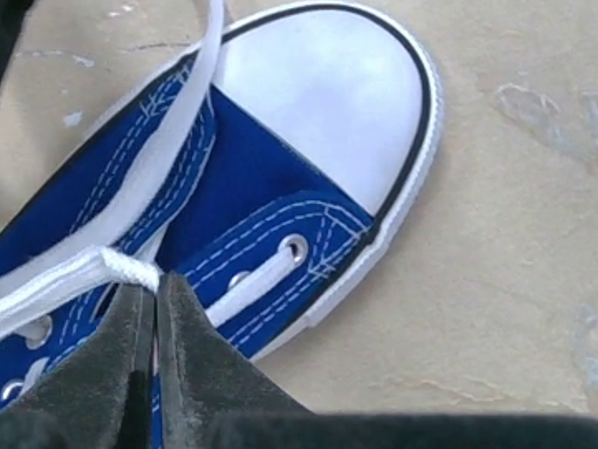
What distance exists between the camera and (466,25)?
25.6cm

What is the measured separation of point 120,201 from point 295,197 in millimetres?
46

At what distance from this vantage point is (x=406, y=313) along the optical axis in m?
0.24

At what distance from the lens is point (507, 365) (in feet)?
0.77

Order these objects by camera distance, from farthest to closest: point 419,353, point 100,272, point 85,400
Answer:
point 419,353, point 100,272, point 85,400

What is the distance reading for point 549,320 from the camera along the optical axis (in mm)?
237

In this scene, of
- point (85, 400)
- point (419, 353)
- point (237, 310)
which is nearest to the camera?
point (85, 400)

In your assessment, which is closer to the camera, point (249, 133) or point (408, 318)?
point (249, 133)

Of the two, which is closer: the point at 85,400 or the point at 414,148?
the point at 85,400

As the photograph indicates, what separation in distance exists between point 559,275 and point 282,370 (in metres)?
0.09

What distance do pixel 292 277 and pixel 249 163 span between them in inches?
1.28

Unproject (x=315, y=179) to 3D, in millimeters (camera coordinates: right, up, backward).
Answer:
(4, 12, -196)

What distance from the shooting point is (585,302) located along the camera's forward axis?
23.9 cm

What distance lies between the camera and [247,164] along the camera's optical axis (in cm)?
19.5

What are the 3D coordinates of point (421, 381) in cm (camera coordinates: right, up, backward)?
(3.6, -4.8, -23.2)

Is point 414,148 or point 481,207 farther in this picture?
point 481,207

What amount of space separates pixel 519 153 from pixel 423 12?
0.06m

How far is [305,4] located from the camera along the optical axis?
226 millimetres

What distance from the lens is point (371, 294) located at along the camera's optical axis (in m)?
0.24

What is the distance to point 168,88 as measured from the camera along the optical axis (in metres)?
0.21

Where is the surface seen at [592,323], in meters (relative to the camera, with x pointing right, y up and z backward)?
(0.087, -0.030, -0.238)

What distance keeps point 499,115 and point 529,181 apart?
0.077 feet

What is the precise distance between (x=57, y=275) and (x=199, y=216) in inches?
2.02
